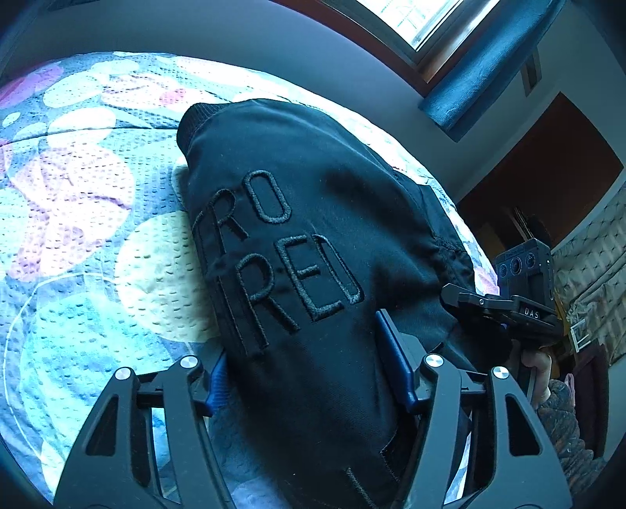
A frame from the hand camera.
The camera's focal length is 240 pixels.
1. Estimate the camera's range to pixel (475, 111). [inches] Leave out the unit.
28.6
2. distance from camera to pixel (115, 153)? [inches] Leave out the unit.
5.9
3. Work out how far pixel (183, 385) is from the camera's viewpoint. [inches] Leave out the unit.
2.4
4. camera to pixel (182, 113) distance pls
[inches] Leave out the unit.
8.7
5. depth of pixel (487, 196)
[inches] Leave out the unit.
63.5
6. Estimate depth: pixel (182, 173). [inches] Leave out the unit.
7.3
